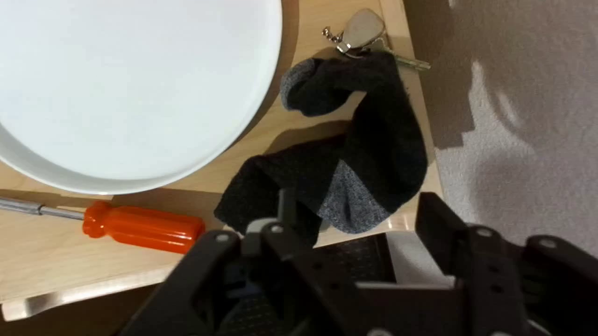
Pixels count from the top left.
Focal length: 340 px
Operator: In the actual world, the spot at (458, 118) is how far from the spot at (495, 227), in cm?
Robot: It comes to 14.2 cm.
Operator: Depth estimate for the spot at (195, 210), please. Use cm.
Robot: It's 27.8 cm away.
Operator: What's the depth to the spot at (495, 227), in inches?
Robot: Close to 16.5 in.
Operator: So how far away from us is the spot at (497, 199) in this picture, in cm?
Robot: Depth: 40.5 cm.
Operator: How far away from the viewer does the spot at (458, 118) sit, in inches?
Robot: Depth: 17.3 in.
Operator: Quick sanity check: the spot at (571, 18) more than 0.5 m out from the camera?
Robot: No
